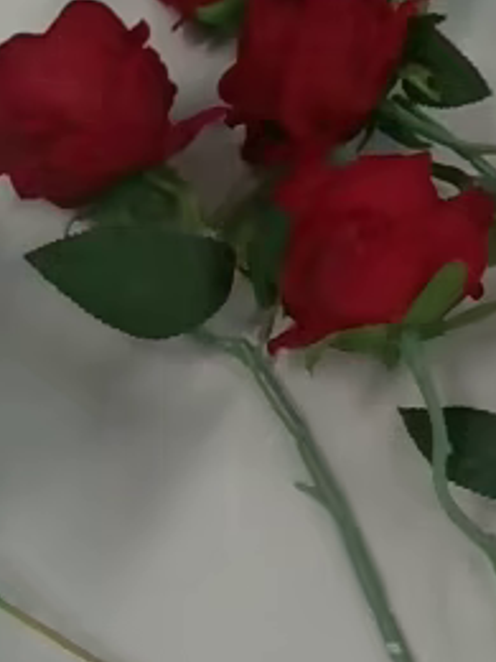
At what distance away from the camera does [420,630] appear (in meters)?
0.329

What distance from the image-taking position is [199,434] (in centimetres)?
36.3

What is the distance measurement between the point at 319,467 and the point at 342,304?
62mm

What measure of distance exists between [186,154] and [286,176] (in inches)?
2.86

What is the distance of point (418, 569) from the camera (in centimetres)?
33.8

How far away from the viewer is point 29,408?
370 millimetres

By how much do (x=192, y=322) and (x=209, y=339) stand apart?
1.9 cm

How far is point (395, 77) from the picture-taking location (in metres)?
0.383

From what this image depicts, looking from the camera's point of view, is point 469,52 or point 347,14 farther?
point 469,52

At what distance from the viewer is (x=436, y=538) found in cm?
34.3

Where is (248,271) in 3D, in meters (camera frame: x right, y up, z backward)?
(0.001, 0.021, -0.356)

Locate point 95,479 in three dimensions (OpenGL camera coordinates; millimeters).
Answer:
(-52, -51, -357)

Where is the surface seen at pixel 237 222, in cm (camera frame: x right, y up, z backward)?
(-0.3, 4.1, -37.6)

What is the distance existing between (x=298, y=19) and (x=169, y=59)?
9.8cm

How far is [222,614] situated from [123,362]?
9.9 cm

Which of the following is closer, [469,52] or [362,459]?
[362,459]

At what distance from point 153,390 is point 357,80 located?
137 mm

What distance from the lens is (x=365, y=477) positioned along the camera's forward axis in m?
0.354

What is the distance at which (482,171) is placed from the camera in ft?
1.322

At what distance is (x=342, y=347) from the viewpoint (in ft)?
1.159

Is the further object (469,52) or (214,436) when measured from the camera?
(469,52)
